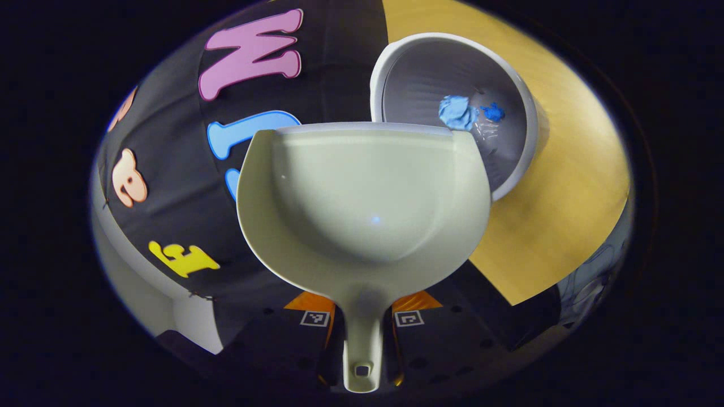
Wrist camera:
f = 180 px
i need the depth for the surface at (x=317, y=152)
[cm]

15.1 centimetres

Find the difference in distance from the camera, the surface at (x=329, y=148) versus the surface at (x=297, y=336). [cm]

8.8 centimetres

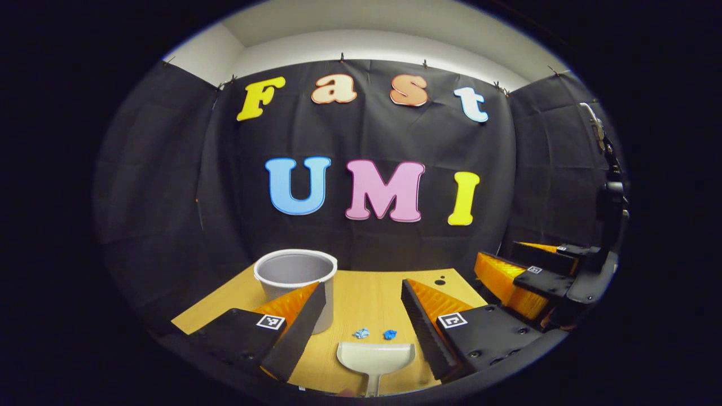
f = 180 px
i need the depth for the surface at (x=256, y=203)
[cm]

78.5 centimetres

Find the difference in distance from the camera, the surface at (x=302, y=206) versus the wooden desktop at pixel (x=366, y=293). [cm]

15.2 centimetres

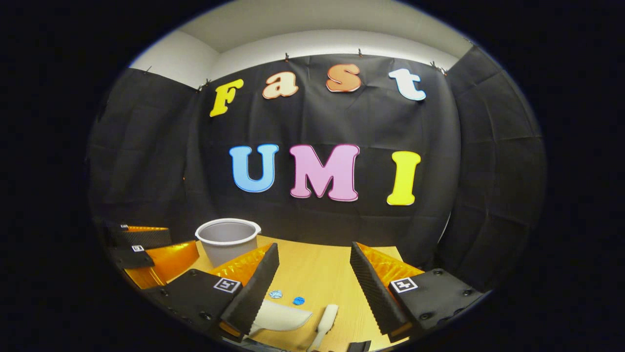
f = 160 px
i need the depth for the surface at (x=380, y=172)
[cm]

79.0 centimetres

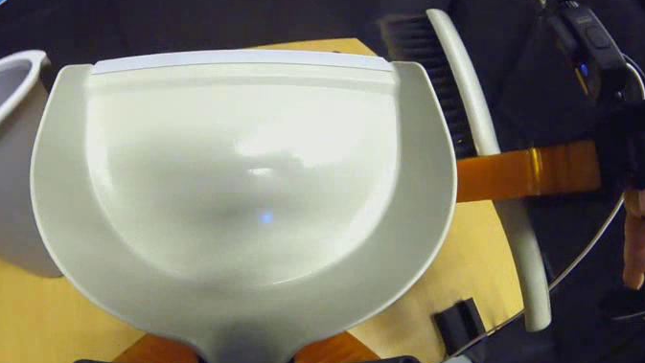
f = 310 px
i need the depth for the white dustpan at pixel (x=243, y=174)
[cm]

15.5 centimetres

